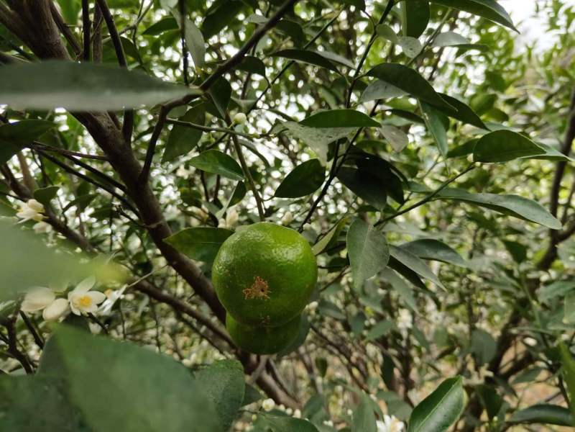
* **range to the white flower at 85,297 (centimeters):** 30.4
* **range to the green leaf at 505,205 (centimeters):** 30.0
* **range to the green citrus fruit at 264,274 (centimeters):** 27.8
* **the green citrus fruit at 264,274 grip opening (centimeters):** 5.5
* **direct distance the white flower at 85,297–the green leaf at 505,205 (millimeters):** 244
